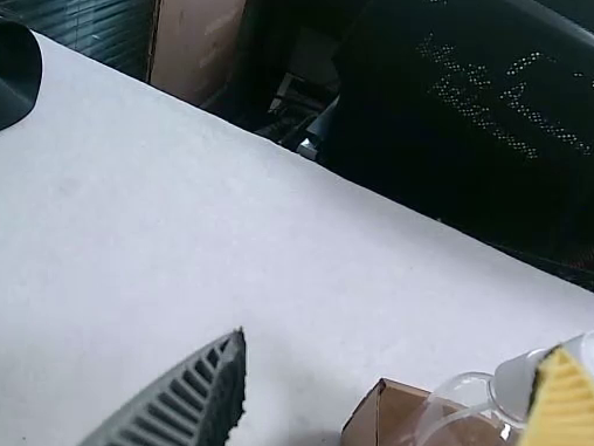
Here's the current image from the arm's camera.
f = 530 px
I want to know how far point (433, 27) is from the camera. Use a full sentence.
Relative to the camera, point (433, 27) sits at a depth of 52.1 centimetres.
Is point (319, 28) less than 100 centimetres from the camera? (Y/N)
N
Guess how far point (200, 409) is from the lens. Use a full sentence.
In this image, the depth of point (200, 409) is roughly 9.1 centimetres.
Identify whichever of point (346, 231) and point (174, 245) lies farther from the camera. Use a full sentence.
Measured from the camera, the farther of point (346, 231) and point (174, 245) is point (346, 231).
